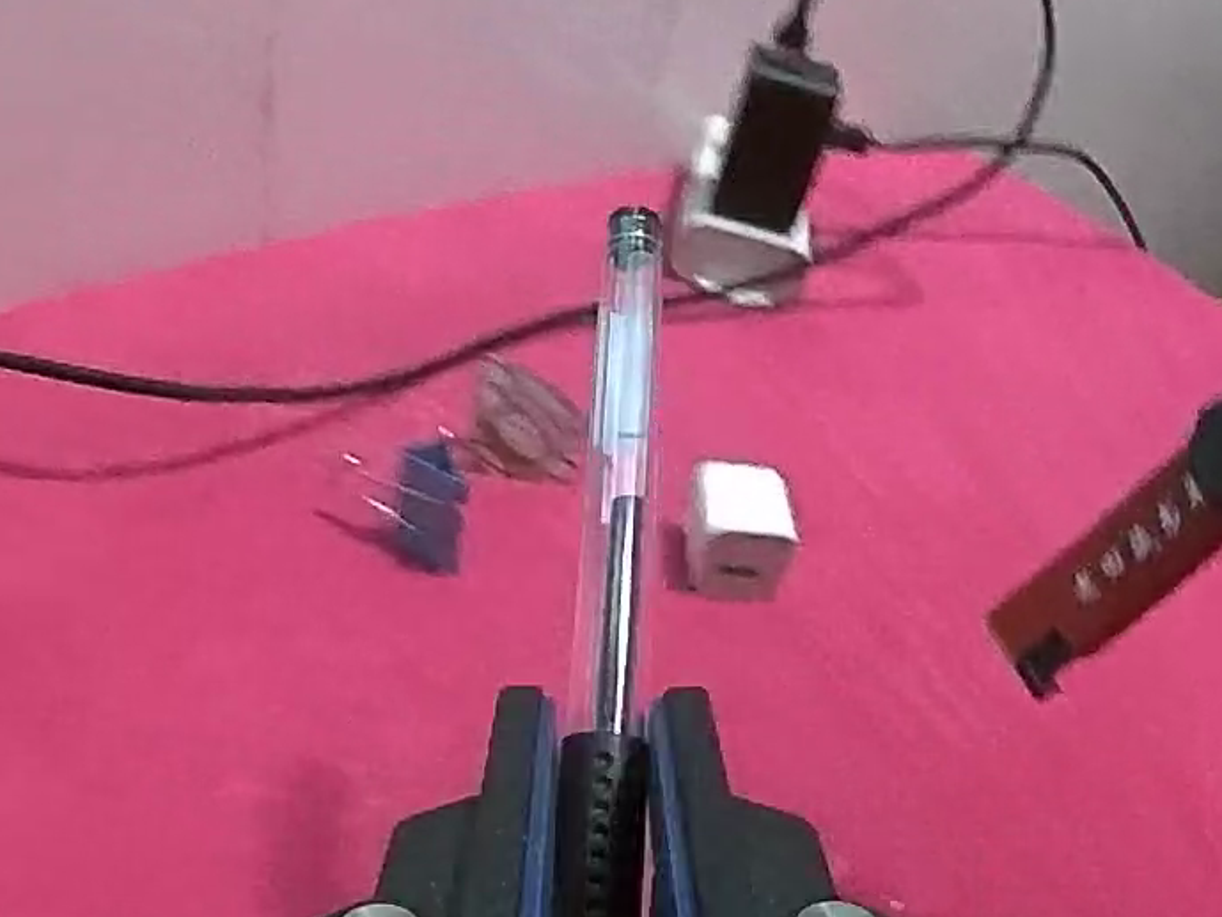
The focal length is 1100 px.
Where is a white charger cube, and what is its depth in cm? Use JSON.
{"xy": [740, 529], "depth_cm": 29.7}
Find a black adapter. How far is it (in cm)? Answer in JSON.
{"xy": [777, 155], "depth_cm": 41.2}
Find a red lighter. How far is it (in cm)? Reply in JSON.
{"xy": [1150, 554], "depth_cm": 16.7}
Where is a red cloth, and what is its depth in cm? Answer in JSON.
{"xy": [962, 722], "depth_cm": 28.6}
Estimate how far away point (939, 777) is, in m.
0.270
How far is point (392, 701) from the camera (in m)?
0.261
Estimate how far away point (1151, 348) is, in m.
0.488
